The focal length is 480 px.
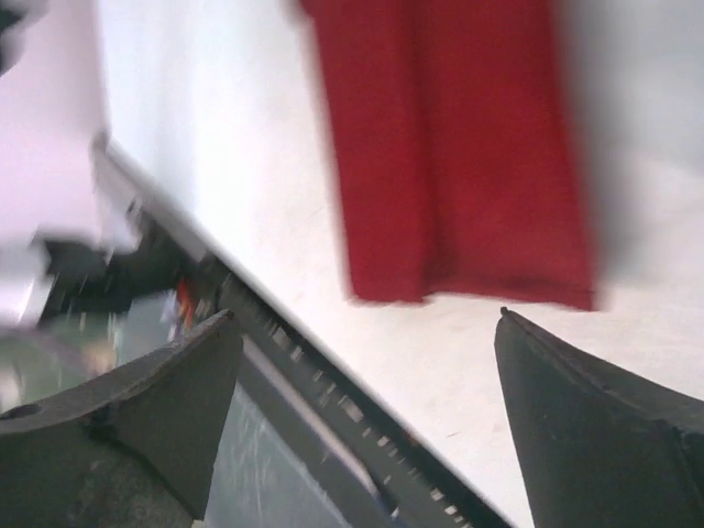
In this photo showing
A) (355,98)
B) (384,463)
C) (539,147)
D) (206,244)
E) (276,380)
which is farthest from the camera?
(206,244)

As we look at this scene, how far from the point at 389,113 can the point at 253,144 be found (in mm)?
168

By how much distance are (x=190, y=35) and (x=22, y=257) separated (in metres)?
0.254

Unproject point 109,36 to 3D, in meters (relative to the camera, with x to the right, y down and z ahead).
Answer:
(-0.292, -0.274, 0.579)

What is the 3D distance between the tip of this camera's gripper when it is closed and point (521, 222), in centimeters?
10.2

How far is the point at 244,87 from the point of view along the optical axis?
1.257ft

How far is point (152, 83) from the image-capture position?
51.6 cm

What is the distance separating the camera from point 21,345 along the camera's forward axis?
2.638 ft

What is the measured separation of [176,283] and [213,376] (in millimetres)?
463

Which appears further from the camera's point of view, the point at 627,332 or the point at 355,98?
the point at 355,98

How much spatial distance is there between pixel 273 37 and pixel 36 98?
1.644ft

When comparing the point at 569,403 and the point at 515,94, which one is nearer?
the point at 569,403

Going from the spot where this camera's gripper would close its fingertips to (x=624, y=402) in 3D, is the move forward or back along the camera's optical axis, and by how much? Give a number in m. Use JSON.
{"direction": "back", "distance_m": 0.072}

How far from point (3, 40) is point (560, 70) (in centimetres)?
31.5

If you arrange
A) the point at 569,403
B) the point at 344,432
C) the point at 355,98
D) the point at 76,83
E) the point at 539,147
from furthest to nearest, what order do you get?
1. the point at 76,83
2. the point at 344,432
3. the point at 355,98
4. the point at 539,147
5. the point at 569,403

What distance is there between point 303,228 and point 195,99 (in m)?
0.189

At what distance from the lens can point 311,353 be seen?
0.402 m

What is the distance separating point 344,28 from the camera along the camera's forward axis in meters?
0.265

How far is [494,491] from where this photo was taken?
0.926 ft

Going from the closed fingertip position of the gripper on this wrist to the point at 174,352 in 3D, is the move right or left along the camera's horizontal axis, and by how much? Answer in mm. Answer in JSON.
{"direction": "left", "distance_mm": 44}

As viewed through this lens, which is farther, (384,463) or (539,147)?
(384,463)

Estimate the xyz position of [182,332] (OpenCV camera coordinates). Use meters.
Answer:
(-0.205, 0.083, 0.581)

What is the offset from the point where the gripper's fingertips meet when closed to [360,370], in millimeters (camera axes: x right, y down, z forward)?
(2, 63, 208)

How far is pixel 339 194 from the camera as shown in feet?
0.999

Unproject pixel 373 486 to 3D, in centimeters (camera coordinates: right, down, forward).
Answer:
(1.7, 17.7, 37.5)

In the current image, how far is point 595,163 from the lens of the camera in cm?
19.5

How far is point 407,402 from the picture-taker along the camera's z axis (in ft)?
1.065
